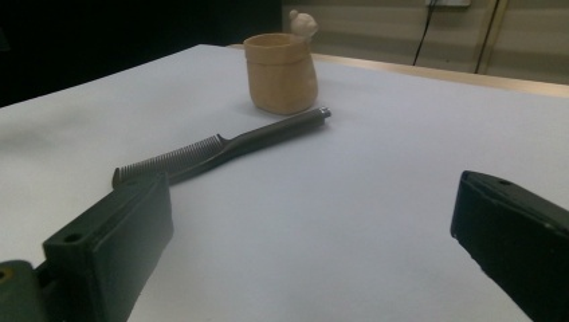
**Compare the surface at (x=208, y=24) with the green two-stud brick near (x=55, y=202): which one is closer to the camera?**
not found

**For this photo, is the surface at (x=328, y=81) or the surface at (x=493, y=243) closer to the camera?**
surface at (x=493, y=243)

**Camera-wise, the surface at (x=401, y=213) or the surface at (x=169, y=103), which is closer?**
surface at (x=401, y=213)

